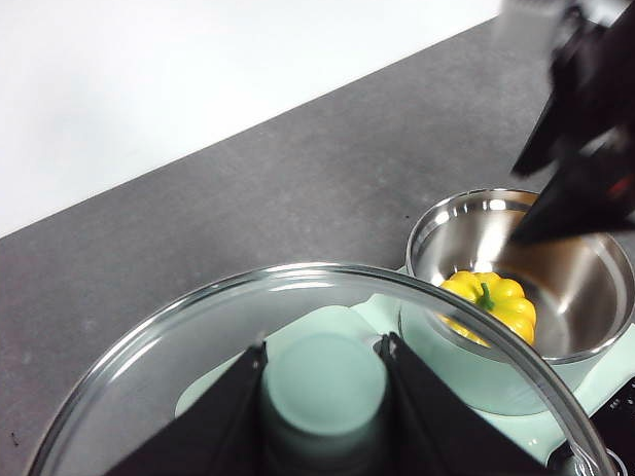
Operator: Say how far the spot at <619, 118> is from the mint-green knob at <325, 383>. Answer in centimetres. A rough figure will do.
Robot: 21
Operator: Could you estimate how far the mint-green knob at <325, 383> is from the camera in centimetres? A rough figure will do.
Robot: 9
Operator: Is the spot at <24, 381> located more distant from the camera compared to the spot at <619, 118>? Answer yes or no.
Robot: Yes
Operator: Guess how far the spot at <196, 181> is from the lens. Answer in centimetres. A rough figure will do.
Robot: 64
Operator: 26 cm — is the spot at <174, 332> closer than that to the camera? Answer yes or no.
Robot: Yes
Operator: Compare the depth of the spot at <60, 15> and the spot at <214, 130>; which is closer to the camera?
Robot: spot at <60, 15>
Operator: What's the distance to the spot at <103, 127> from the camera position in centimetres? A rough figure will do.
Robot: 59
